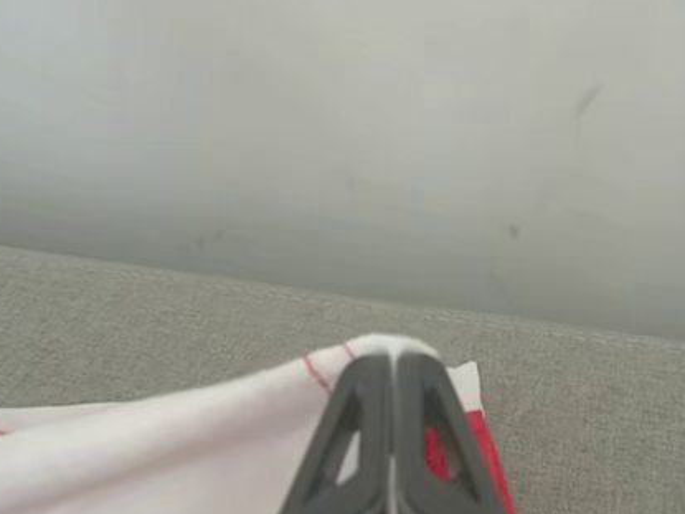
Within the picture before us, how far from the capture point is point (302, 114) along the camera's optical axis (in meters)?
0.38

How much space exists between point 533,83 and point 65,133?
0.26 m

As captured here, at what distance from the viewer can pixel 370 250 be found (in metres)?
0.43

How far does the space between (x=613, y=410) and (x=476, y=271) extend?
0.18m

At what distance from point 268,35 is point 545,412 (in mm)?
199

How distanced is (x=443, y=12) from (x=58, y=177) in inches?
10.46

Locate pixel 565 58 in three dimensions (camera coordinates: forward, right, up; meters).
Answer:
(0.308, 0.086, 0.076)

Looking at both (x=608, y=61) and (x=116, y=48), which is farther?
(x=116, y=48)

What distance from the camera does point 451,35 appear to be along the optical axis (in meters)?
0.32

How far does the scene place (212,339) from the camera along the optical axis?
28.8cm

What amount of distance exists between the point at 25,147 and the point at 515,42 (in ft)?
0.95

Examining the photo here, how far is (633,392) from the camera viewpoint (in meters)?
0.25

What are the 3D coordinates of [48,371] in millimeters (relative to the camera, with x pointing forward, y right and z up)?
(283, -99, -39)

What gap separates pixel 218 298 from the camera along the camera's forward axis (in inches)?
12.01

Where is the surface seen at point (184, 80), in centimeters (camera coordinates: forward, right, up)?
(38.8, -7.3, 8.2)

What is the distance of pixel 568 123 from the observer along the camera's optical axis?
32.9 centimetres

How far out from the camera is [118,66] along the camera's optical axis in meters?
0.40

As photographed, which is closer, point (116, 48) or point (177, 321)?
point (177, 321)

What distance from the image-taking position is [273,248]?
463 mm

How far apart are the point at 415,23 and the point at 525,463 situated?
176 mm
